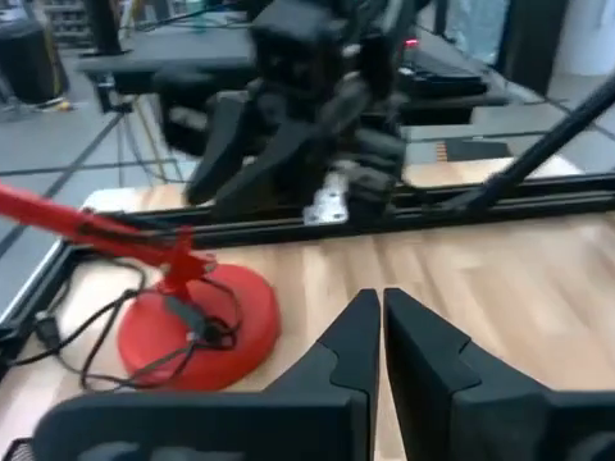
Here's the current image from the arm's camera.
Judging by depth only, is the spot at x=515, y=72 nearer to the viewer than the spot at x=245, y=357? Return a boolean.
False
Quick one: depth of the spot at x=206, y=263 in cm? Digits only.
38.6
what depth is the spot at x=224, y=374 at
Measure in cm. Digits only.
34.8
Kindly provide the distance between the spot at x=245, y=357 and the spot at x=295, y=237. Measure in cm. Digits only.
19.5
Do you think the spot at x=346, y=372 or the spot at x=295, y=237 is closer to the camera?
spot at x=346, y=372
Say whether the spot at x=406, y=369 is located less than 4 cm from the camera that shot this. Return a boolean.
False
